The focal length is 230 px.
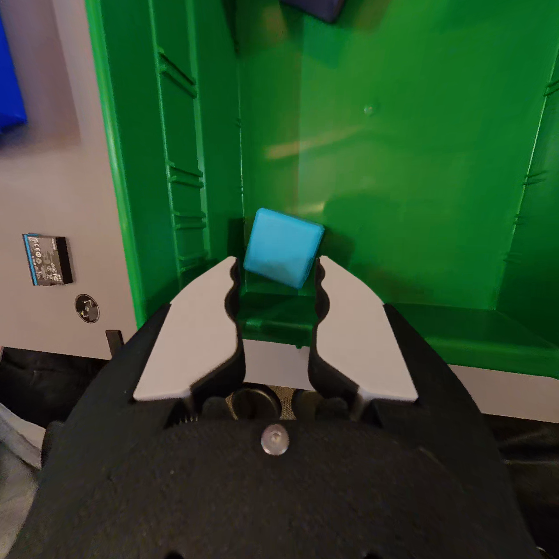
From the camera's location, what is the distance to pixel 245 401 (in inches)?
13.65

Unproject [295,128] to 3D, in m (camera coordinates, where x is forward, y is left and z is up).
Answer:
(0.164, -0.012, 0.106)

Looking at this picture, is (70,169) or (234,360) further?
(70,169)

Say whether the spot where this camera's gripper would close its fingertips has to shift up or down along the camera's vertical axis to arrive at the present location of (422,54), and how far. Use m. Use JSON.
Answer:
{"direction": "up", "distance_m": 0.124}

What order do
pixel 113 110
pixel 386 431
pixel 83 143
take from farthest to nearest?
1. pixel 83 143
2. pixel 113 110
3. pixel 386 431

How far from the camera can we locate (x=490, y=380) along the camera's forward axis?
0.176 meters

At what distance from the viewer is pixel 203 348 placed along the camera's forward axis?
0.246ft

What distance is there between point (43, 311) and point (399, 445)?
1.267 feet

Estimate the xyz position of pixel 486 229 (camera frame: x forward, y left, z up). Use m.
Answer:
(0.152, -0.134, 0.033)

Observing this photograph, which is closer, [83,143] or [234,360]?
[234,360]

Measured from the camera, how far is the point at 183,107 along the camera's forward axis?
0.397ft

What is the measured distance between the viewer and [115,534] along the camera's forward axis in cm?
3.8

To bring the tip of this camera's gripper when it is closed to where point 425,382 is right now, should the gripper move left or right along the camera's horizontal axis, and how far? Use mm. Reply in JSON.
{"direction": "right", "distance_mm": 42}

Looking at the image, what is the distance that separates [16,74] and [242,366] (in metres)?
0.345

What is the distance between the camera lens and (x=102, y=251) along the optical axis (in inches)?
9.43

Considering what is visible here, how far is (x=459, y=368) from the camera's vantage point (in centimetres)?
17.9

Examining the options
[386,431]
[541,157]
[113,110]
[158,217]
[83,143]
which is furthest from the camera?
[83,143]

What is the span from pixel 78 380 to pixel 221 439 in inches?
18.63

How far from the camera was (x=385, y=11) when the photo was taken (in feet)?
0.453

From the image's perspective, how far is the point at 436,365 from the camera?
7.0 centimetres

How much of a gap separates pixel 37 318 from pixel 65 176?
0.593 ft

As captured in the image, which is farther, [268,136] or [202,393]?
[268,136]

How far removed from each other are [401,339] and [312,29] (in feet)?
0.632

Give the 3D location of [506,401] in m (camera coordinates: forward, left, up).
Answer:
(0.176, -0.171, -0.092)

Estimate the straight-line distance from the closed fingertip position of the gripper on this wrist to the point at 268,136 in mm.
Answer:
98

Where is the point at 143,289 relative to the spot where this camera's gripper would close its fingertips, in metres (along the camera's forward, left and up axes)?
(-0.036, 0.061, -0.014)

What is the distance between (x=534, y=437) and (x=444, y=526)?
13.54 inches
